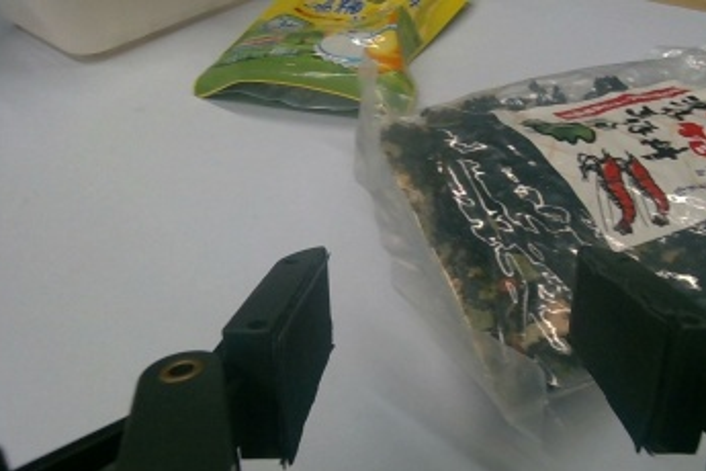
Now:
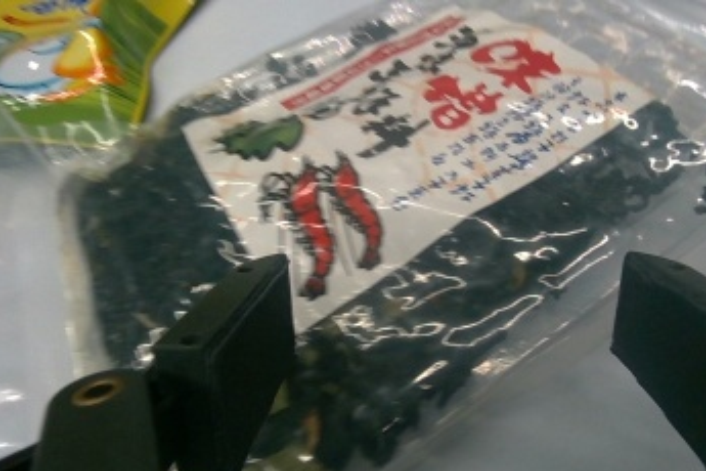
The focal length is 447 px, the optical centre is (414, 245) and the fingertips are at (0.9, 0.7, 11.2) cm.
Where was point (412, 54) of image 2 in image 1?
[654, 104]
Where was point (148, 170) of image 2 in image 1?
[475, 132]
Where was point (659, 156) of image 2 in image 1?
out of view
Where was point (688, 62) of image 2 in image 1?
out of view
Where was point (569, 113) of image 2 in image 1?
out of view
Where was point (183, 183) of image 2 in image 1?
[507, 145]
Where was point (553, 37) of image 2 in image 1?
out of view
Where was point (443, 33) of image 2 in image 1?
[674, 96]
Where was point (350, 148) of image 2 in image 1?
[635, 151]
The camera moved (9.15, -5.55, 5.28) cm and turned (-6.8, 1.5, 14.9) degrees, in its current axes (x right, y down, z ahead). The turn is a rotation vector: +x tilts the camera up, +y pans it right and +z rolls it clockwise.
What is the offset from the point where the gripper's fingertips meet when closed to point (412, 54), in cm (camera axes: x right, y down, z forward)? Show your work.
In image 1: (654, 104)
Lens distortion: small
Corrected for the turn = (654, 104) rotated by (6.8, -1.5, -14.9) degrees = (599, -13)
Disparity in x = 599 - 412 = 187 px
Pixels from centre = 599 - 414 = 185 px
Depth = (focal length * move right - pixels from centre * move ahead) / disparity = (447 * 9.15 - 185 * 5.28) / 187 = (4090.05 - 976.8) / 187 = 3113.25 / 187 = 16.6 cm
Right of the camera = (x - centre x) * depth / focal length = (412 - 414) * 16.6 / 447 = -0.1 cm
Down from the camera = (y - centre y) * depth / focal length = (54 - 245) * 16.6 / 447 = -7.1 cm
From the fingertips = (right, down, depth) - fingertips = (-0.1, -7.1, 16.6) - (0.9, 0.7, 11.2) = (-1.0, -7.8, 5.4) cm
Between the fingers? no
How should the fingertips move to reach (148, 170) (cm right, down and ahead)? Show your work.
In image 1: (475, 132)
Lens distortion: small
Corrected for the turn = (475, 132) rotated by (6.8, -1.5, -14.9) degrees = (426, 63)
Disparity in x = 426 - 148 = 278 px
Pixels from centre = 426 - 414 = 12 px
Depth = (focal length * move right - pixels from centre * move ahead) / disparity = (447 * 9.15 - 12 * 5.28) / 278 = (4090.05 - 63.36) / 278 = 4026.69 / 278 = 14.5 cm
Right of the camera = (x - centre x) * depth / focal length = (148 - 414) * 14.5 / 447 = -8.6 cm
Down from the camera = (y - centre y) * depth / focal length = (170 - 245) * 14.5 / 447 = -2.4 cm
From the fingertips = (right, down, depth) - fingertips = (-8.6, -2.4, 14.5) - (0.9, 0.7, 11.2) = (-9.5, -3.1, 3.3) cm
Between the fingers? no
